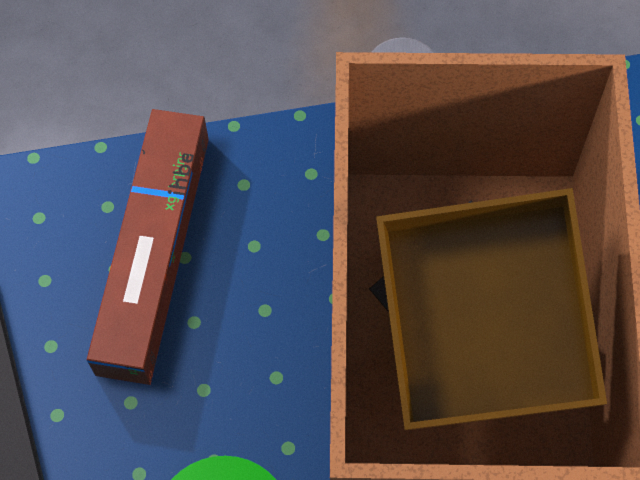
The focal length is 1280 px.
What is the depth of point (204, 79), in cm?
197.7
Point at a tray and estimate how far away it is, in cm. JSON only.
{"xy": [490, 310], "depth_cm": 84.6}
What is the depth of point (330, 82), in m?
1.971
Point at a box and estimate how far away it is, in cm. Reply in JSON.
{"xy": [149, 248], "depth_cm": 97.2}
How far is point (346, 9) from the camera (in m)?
2.027
